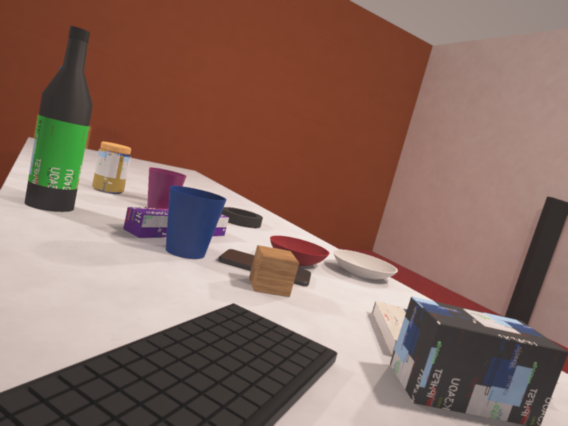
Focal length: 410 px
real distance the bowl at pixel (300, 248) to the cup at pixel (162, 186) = 12.9 inches
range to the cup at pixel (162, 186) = 34.3 inches
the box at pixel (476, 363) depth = 14.4 inches
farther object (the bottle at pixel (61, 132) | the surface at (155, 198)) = The surface at (155, 198)
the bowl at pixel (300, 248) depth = 31.8 inches
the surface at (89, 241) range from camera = 22.7 inches
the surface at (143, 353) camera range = 12.2 inches
